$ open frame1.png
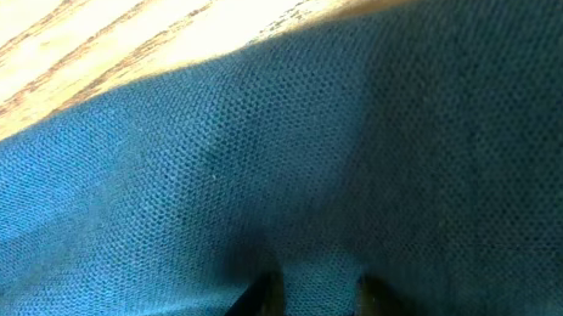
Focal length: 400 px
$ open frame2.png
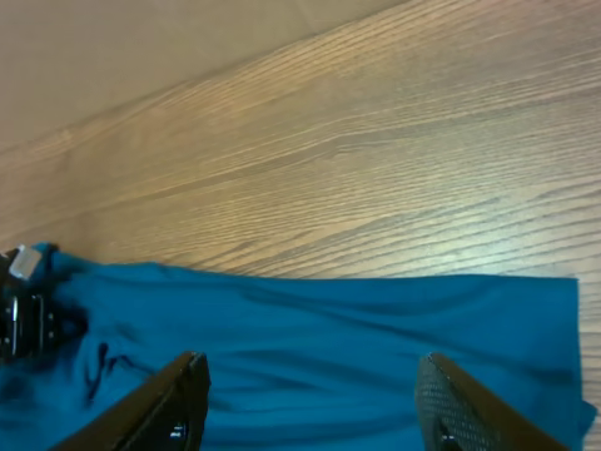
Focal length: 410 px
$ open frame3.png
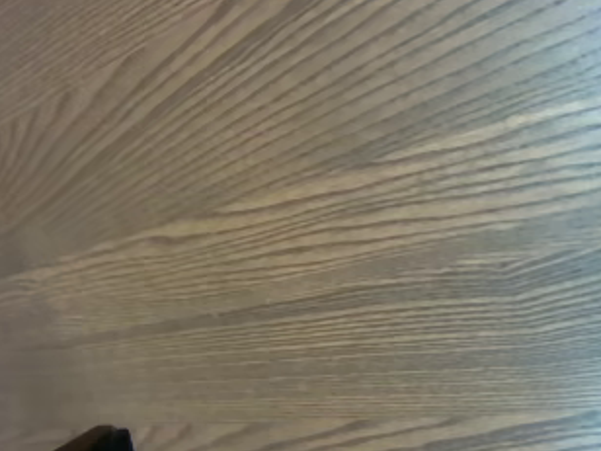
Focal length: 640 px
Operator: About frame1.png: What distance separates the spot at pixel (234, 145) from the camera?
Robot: 0.081 meters
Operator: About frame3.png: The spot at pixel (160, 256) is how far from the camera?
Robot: 0.503 meters
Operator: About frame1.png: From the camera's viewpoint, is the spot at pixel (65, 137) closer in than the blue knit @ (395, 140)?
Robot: no
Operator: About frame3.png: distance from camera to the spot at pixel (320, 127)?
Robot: 0.378 meters
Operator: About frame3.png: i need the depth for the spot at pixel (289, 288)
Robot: 0.431 meters
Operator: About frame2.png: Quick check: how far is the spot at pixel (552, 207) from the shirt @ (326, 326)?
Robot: 0.230 meters
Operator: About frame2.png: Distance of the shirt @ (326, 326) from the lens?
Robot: 0.390 meters
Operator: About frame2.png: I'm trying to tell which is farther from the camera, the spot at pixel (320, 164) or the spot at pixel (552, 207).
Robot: the spot at pixel (320, 164)
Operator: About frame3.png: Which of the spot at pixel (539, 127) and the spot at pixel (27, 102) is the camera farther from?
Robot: the spot at pixel (27, 102)
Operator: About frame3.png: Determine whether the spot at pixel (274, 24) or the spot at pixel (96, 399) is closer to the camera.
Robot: the spot at pixel (274, 24)
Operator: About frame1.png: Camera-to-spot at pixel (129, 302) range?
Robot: 0.095 meters
